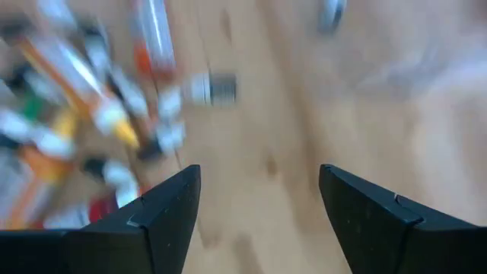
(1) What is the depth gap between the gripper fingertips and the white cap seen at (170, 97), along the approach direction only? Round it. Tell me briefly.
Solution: 12 centimeters more.
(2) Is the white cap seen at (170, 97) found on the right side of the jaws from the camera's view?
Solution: no
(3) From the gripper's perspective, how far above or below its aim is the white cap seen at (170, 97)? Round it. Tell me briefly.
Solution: 1 centimeter up.
